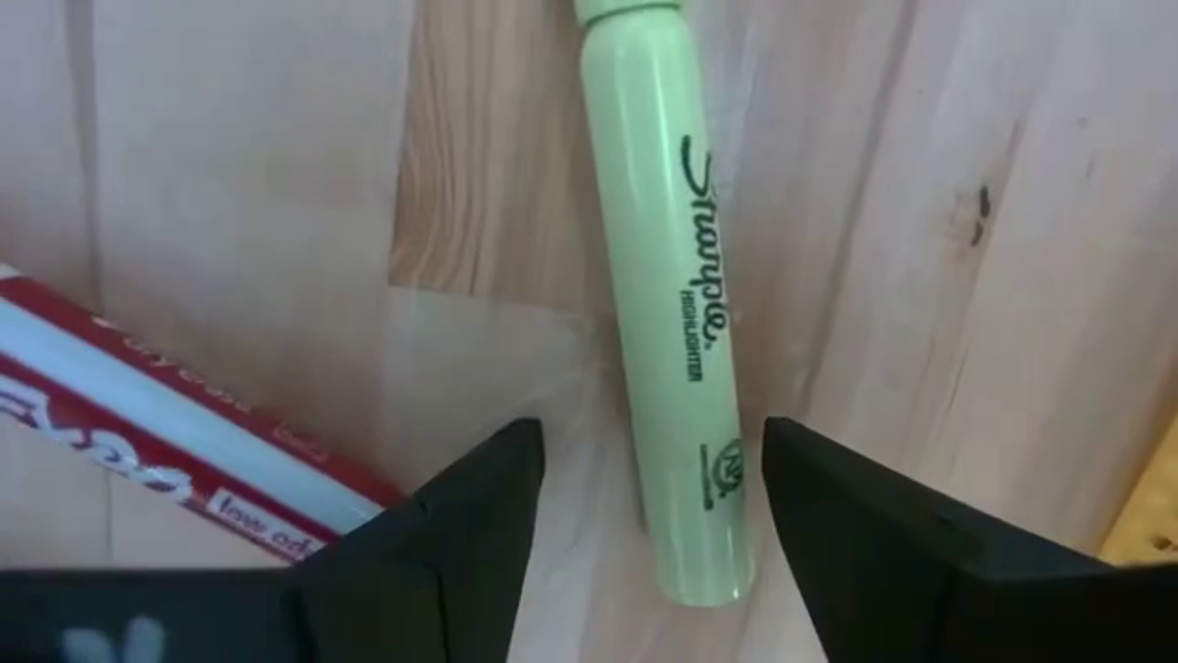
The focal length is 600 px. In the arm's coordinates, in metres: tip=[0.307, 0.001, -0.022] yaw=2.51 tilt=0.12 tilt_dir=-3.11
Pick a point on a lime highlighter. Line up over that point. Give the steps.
Lime highlighter: pixel (663, 314)
Where the gripper would land: (649, 434)
Offset right in the picture ≈ -0.002 m
Offset up in the picture ≈ 0.028 m
Picture right, in the arm's axes = (cos(yaw), sin(yaw)) = (cos(2.51), sin(2.51)) = (-0.807, 0.590)
Picture up, in the arm's axes = (-sin(yaw), cos(yaw)) = (-0.590, -0.807)
Move = offset right × picture right + offset up × picture up = -0.002 × (-0.807, 0.590) + 0.028 × (-0.590, -0.807) = (-0.015, -0.024) m
Goal = tip + move = (0.307, 0.001) + (-0.015, -0.024) = (0.292, -0.023) m
Distance to move = √((-0.015)² + (-0.024)²) = 0.028 m
Already lined up (within 0.02 m)? 0.028 ≥ 0.02, so no
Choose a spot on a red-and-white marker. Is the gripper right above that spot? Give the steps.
Red-and-white marker: pixel (166, 433)
Where the gripper would land: (649, 434)
Offset right in the picture ≈ -0.069 m
Offset up in the picture ≈ 0.014 m
Picture right, in the arm's axes = (cos(yaw), sin(yaw)) = (cos(2.51), sin(2.51)) = (-0.807, 0.590)
Picture up, in the arm's axes = (-sin(yaw), cos(yaw)) = (-0.590, -0.807)
Move = offset right × picture right + offset up × picture up = -0.069 × (-0.807, 0.590) + 0.014 × (-0.590, -0.807) = (0.047, -0.052) m
Goal = tip + move = (0.307, 0.001) + (0.047, -0.052) = (0.354, -0.051) m
Distance to move = √(0.047² + (-0.052)²) = 0.070 m
Lined up (within 0.02 m)? 0.070 ≥ 0.02, so no
